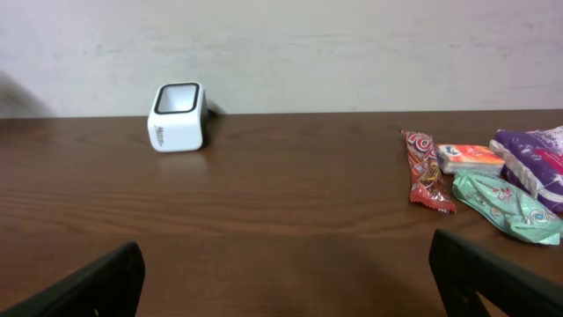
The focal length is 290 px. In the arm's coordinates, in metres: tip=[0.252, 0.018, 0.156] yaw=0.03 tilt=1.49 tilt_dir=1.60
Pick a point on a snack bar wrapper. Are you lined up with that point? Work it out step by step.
Snack bar wrapper: at (516, 214)
Spot straight below the gripper: below the image
Offset right in the image ≈ 0.240 m
Offset up in the image ≈ 0.162 m
Image right, in the arm's axes = (cos(yaw), sin(yaw)) = (cos(0.03), sin(0.03)) = (1.000, 0.030)
Image up, in the arm's axes = (-sin(yaw), cos(yaw)) = (-0.030, 1.000)
Move = offset right * image right + offset up * image up = 0.240 * (1.000, 0.030) + 0.162 * (-0.030, 1.000) = (0.235, 0.169) m
New position = tip + move = (0.252, 0.018) + (0.235, 0.169) = (0.487, 0.187) m
Distance to move = sqrt(0.235^2 + 0.169^2) = 0.289 m
Lined up (within 0.02 m)? 0.289 >= 0.02, so no
